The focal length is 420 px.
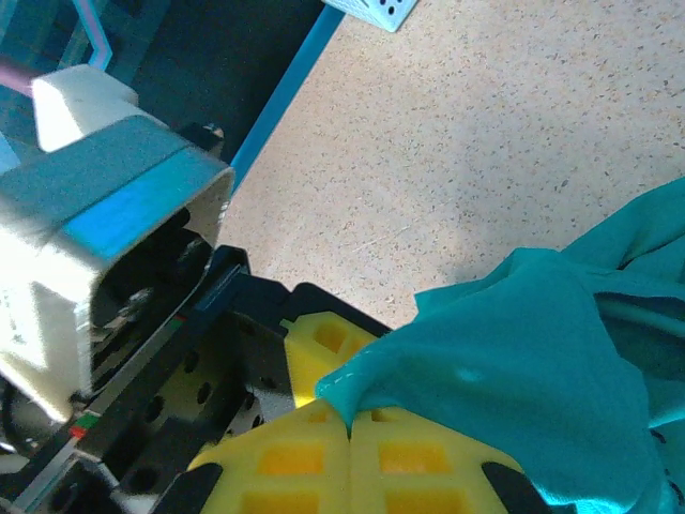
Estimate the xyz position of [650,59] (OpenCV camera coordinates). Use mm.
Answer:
(211, -139, 285)

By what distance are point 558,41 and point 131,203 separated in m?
0.376

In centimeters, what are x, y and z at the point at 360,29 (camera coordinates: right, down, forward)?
(2.0, -28.7, 51.6)

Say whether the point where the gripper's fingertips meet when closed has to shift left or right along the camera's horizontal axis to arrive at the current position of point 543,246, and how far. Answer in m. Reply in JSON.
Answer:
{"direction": "right", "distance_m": 0.142}

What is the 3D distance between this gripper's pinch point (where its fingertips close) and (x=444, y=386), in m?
0.025

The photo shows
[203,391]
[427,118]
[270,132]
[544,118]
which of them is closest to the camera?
[203,391]

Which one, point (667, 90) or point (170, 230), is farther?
point (667, 90)

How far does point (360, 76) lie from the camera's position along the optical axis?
1.616 feet

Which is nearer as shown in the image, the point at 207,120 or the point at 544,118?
the point at 544,118

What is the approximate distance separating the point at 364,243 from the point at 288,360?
11.52 inches

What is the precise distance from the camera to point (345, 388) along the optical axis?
0.085 metres

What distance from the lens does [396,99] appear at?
1.447ft

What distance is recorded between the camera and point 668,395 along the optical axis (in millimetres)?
189

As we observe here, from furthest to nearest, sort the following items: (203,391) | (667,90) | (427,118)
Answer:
(427,118), (667,90), (203,391)

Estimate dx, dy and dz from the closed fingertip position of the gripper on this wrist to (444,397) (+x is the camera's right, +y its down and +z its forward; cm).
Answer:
(2.3, -0.1, 0.9)

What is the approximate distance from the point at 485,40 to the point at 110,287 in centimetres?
40.8

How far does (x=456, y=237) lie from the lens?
349 mm

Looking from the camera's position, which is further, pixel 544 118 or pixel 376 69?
pixel 376 69

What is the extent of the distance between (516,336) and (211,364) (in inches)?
3.61

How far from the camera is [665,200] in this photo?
0.228 m

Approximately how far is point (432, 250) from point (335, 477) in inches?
12.33

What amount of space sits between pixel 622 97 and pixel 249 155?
471 millimetres

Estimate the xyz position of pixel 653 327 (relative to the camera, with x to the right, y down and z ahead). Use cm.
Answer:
(14.9, 3.2, 19.9)

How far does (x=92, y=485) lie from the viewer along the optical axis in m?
0.102

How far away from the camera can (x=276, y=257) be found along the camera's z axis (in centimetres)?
50.5

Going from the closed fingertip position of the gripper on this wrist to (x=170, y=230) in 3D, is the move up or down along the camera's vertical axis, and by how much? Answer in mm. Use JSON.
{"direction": "up", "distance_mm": 41}

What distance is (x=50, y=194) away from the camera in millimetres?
66
